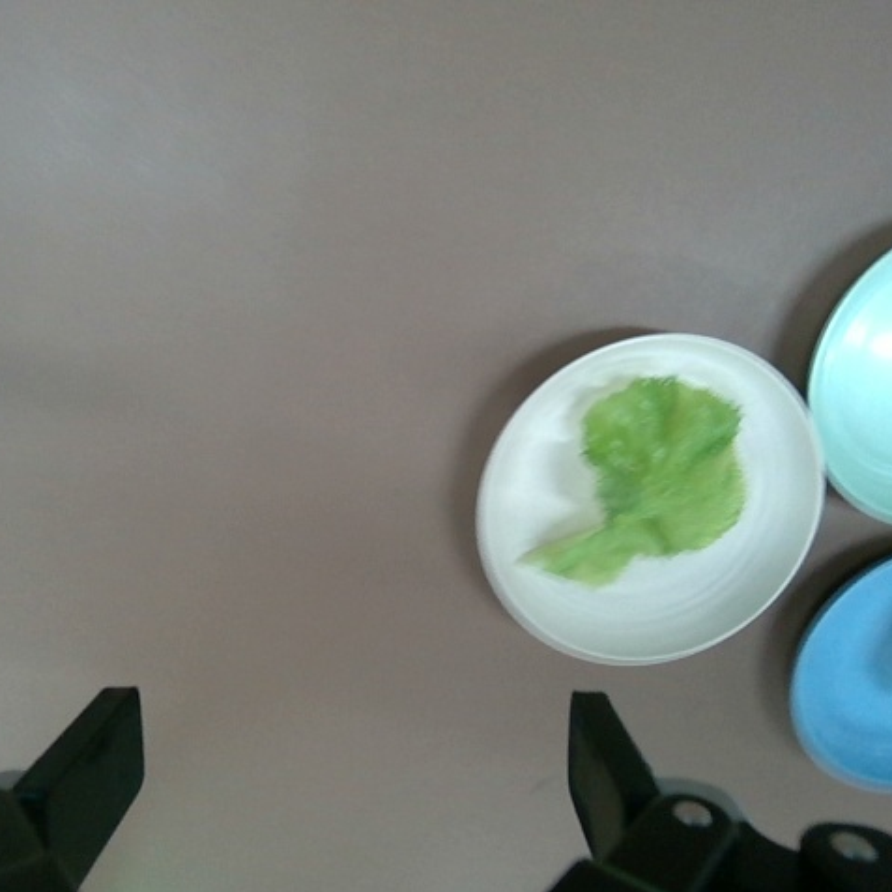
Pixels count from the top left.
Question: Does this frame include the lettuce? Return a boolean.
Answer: True

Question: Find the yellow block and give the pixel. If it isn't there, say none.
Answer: none

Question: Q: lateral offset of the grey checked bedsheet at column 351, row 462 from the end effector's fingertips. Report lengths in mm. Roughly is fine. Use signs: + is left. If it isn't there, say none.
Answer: none

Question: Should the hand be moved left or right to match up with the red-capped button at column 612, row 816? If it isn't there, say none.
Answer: none

